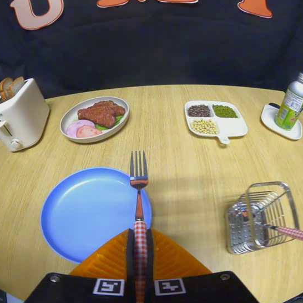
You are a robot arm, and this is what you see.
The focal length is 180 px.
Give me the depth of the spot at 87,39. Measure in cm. Roughly 53.3 centimeters
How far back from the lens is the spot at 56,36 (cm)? Roughly 51.0 centimeters
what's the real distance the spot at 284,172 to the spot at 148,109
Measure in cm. Roughly 40.1 centimeters
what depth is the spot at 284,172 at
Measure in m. Roughly 0.319 meters
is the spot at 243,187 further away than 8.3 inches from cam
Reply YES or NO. YES
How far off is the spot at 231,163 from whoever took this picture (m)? Roughly 0.352 meters
